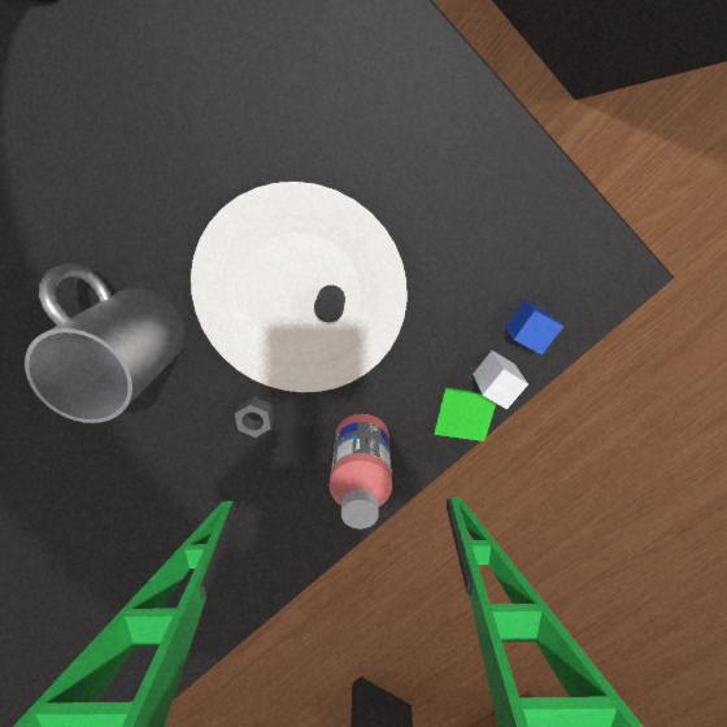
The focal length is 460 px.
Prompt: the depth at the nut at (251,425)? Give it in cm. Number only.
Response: 45.8

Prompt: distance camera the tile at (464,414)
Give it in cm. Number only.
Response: 45.5

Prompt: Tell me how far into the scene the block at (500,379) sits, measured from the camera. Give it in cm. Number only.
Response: 39.7

